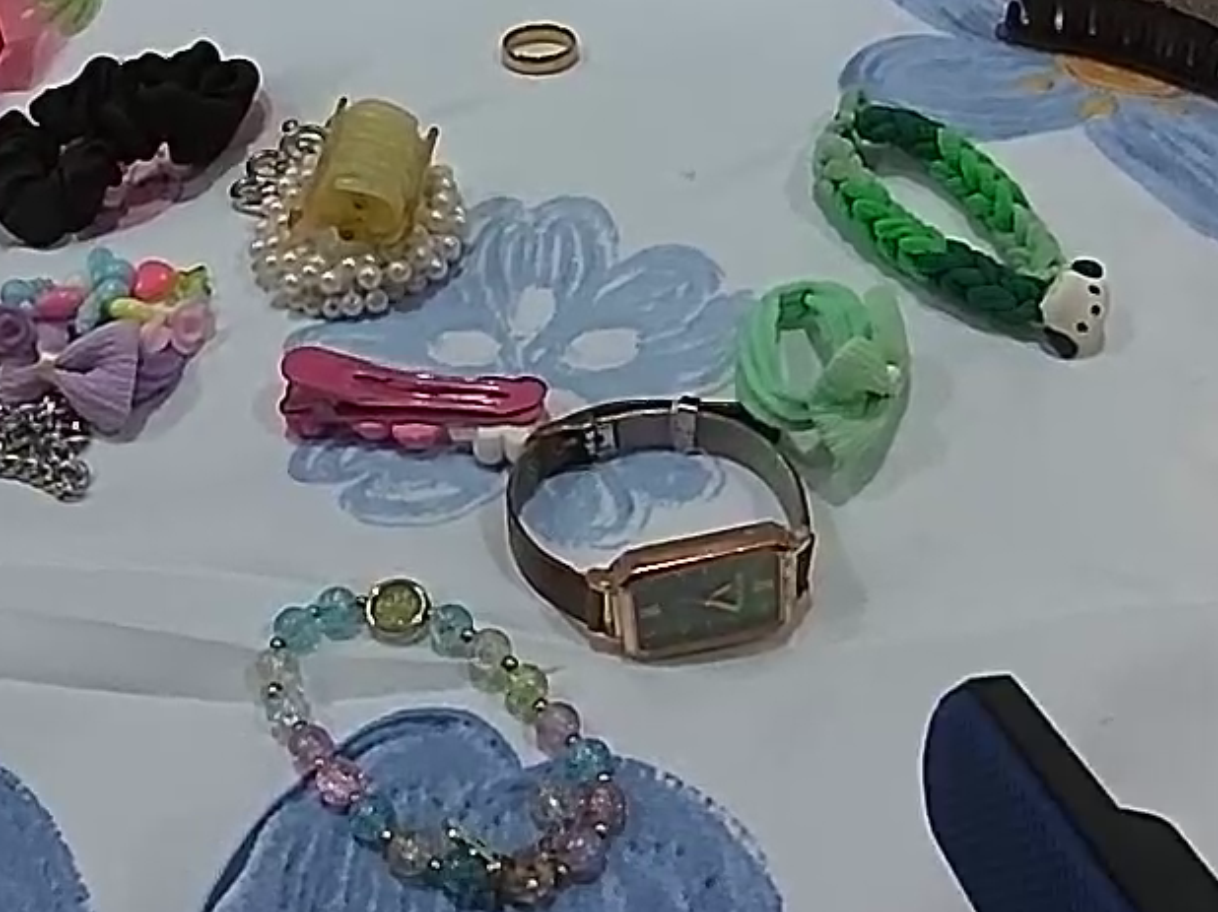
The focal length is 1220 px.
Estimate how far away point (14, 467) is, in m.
0.278
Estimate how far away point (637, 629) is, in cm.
21.2
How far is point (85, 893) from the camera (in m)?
0.186
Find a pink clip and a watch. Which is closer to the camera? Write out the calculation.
Pink clip: pixel (330, 396), depth ≈ 26.4 cm
Watch: pixel (702, 591), depth ≈ 20.8 cm
Depths: 20.8 < 26.4
Closer: watch
